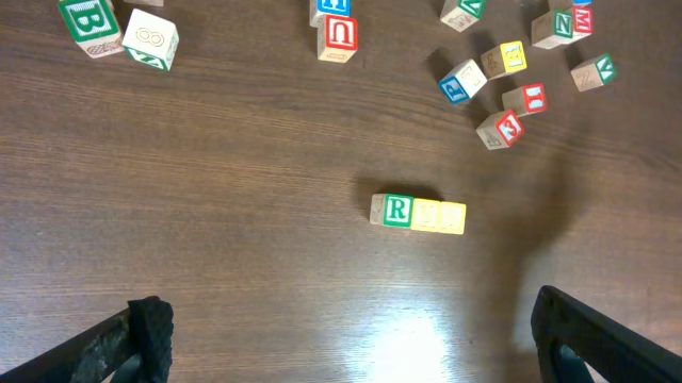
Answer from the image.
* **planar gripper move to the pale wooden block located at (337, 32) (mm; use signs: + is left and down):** (3, -65)
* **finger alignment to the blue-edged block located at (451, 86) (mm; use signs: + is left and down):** (-116, -12)
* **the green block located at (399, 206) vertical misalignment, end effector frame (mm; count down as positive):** 84
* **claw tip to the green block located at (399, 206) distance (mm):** 239
